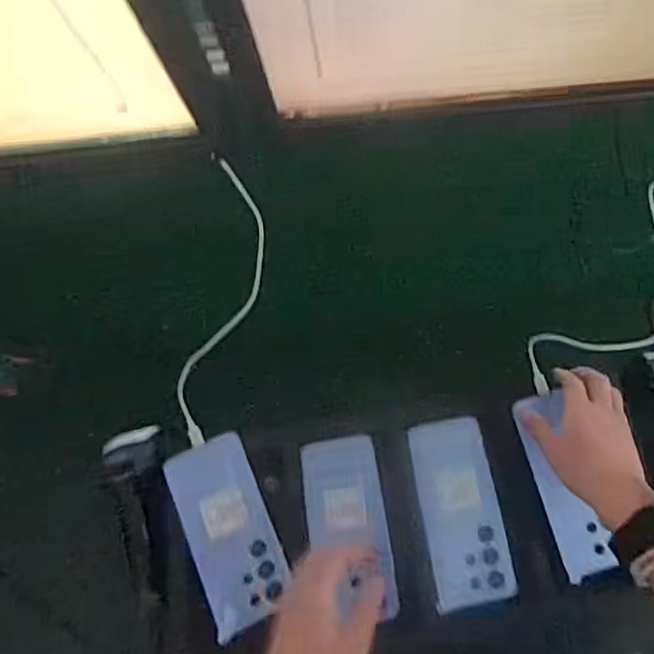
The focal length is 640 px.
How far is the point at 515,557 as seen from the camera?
2.153ft

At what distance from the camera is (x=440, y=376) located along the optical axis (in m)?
0.703

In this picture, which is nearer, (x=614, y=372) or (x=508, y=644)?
(x=508, y=644)

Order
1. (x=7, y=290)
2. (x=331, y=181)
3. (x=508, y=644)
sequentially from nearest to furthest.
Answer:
(x=508, y=644) < (x=331, y=181) < (x=7, y=290)

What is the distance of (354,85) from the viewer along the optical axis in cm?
33.4

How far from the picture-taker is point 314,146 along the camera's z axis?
0.688 metres

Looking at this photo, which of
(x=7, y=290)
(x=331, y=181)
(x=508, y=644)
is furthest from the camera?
(x=7, y=290)

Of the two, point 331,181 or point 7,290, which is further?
point 7,290

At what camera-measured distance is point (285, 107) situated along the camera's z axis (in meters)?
0.345

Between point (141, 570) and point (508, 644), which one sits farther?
point (141, 570)

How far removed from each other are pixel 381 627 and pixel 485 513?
0.466ft

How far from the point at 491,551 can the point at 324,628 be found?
0.737ft

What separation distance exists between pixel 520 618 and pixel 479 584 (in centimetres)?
4.5

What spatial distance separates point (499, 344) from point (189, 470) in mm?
345

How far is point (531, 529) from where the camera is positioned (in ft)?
2.167

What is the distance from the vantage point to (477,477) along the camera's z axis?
0.682 meters

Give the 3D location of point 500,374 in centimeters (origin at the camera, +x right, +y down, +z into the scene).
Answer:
(18.9, 4.9, 69.2)

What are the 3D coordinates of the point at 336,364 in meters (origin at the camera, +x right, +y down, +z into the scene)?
(0.013, 0.037, 0.707)

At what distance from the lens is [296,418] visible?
2.310 ft

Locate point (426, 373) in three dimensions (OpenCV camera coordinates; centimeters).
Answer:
(11.0, 4.7, 70.4)

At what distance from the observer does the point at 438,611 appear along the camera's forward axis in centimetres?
64.8

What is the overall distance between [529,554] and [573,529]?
0.049 metres

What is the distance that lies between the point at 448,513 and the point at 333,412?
0.502 feet
